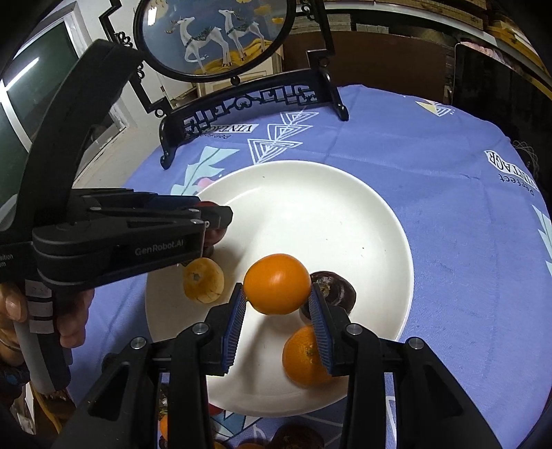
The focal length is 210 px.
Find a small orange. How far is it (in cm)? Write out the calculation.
Pixel: (276, 283)
Opposite edges: (251, 304), (303, 265)
Size in pixels = sqrt((303 - 251)**2 + (304 - 265)**2) = 65 px
Real size ~ 3.4 cm
Distance from the camera = focal length * real size / size in pixels = 210 * 3.4 / 65 = 11.0 cm
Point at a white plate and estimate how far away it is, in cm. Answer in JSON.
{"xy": [313, 212], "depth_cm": 22.5}
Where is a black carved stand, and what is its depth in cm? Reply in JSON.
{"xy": [305, 86], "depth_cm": 35.3}
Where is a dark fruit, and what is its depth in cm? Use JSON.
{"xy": [336, 289], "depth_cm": 15.4}
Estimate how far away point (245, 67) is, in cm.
30.4
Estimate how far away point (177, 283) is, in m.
0.210
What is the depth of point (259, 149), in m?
0.333
